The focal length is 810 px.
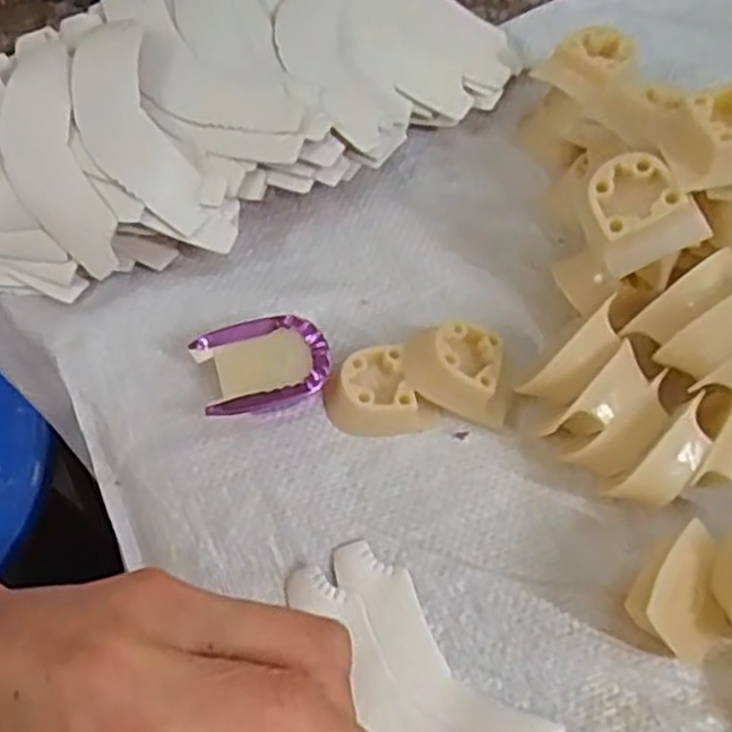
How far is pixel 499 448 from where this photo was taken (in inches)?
13.57

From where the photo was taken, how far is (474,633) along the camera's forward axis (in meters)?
0.308

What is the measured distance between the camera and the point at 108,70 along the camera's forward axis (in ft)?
1.154

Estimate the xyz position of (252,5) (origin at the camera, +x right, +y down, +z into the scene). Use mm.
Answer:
(-56, -176, 388)

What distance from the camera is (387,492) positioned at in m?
0.332

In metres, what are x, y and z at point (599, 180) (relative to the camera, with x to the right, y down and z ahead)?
(0.088, -0.072, 0.329)

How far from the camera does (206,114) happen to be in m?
0.359

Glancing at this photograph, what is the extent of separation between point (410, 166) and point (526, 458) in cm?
15.9

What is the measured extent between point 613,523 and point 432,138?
20.8cm

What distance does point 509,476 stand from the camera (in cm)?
33.9

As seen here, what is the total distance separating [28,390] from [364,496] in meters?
0.178

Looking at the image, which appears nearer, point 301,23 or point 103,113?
point 103,113

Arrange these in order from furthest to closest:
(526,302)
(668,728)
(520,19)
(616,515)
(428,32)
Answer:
(520,19) → (428,32) → (526,302) → (616,515) → (668,728)

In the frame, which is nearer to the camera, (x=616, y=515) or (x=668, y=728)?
(x=668, y=728)

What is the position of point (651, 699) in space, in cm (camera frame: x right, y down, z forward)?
(9.9, 11.8, 30.2)

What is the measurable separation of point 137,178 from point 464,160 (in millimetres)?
167

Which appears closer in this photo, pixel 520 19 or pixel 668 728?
pixel 668 728

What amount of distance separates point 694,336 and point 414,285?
12.0 centimetres

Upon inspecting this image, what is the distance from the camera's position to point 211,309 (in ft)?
1.196

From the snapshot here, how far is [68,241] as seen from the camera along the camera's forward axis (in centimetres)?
34.6

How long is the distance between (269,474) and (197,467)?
0.030 meters

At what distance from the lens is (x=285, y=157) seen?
0.362 meters

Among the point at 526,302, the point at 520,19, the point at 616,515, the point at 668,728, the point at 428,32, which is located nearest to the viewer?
the point at 668,728
